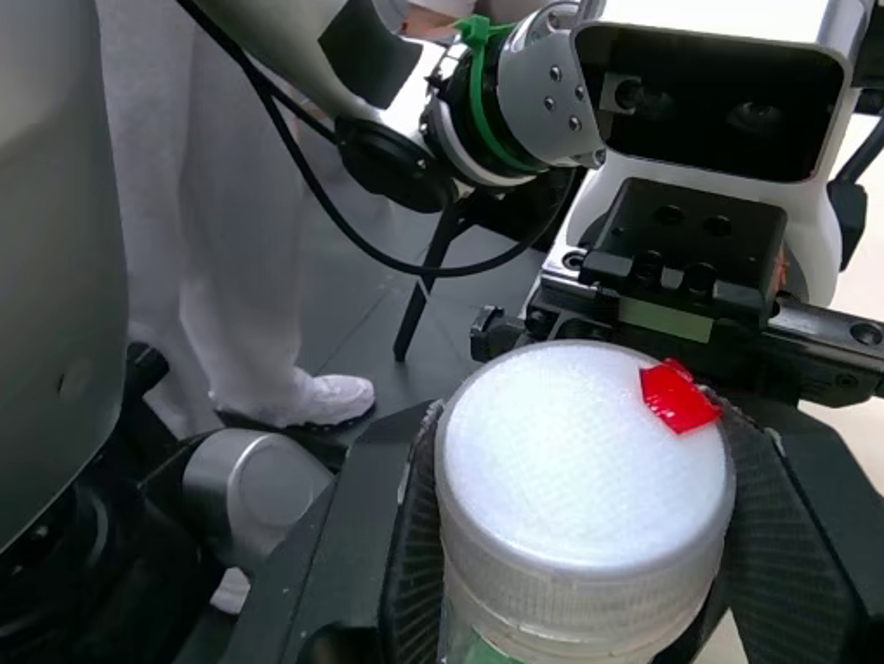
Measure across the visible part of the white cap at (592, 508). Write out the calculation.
Physical span ≈ 3.4 cm
Endpoints: (442, 508), (730, 508)
Span in the image = 730 - 442 = 288 px
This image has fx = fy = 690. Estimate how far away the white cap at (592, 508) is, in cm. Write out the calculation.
Distance from the camera = focal length × physical span / span in the image = 690 × 3.4 / 288 = 8.1 cm
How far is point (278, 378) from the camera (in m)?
1.022
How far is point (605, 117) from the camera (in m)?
0.130
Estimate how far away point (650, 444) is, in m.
0.085
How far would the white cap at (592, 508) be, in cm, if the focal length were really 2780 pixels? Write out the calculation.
Distance from the camera = focal length × physical span / span in the image = 2780 × 3.4 / 288 = 32.8 cm
